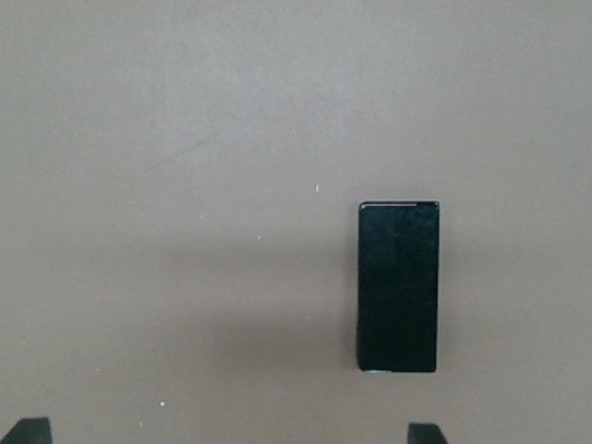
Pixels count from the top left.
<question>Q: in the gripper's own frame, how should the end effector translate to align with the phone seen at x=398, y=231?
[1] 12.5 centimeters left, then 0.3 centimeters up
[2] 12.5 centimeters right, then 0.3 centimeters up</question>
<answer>[2]</answer>
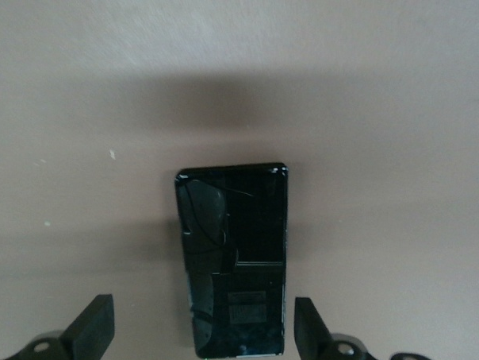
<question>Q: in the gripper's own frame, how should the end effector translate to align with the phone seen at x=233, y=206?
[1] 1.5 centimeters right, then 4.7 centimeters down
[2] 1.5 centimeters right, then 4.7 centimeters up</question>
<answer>[2]</answer>
